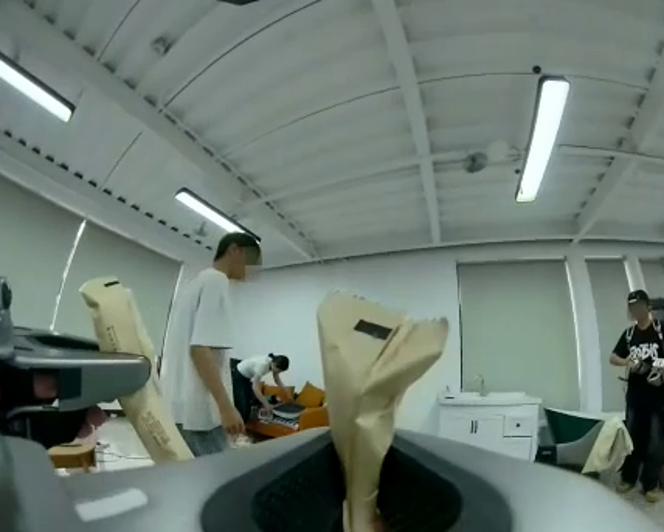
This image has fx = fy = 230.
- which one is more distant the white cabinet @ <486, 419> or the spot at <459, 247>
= spot at <459, 247>
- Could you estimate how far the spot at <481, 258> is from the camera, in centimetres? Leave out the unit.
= 276.2
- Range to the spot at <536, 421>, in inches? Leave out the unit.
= 54.2
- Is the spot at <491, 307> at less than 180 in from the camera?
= yes
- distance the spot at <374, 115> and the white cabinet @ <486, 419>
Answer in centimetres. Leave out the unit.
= 284.5
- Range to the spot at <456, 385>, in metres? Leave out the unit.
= 2.242
